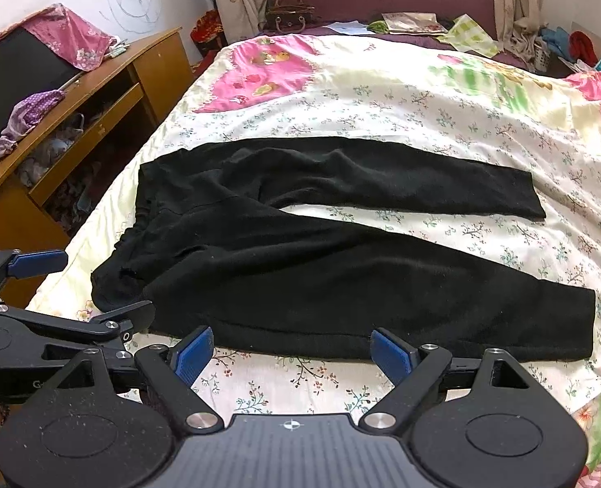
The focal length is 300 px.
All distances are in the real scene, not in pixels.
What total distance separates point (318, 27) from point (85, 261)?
6.412ft

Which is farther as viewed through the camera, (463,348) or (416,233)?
(416,233)

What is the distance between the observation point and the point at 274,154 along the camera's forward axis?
0.529 m

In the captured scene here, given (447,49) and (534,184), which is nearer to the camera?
(534,184)

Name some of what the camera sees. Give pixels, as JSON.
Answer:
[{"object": "wooden desk", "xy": [99, 93]}]

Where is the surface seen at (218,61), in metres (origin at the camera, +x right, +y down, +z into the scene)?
(-0.288, -0.654, 0.895)

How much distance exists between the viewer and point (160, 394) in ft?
0.198

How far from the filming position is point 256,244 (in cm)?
43.0

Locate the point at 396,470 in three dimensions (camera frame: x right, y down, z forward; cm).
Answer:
(1.7, 3.9, 3.9)

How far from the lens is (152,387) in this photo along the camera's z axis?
63 millimetres

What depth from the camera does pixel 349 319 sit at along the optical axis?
35.9cm

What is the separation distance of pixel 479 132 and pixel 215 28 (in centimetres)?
206.7

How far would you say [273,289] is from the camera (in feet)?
1.274

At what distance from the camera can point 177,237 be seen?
17.94 inches

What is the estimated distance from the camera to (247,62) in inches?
34.51

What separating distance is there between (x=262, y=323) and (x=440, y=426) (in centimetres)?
33.4

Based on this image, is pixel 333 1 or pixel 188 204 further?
pixel 333 1

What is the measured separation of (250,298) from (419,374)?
12.94 inches
